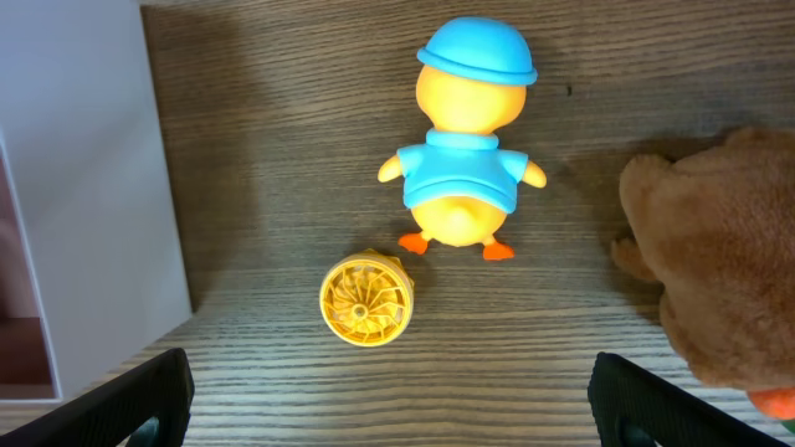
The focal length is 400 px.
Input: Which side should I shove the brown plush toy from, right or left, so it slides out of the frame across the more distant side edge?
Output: right
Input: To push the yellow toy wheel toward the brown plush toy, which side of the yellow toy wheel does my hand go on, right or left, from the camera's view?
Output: left
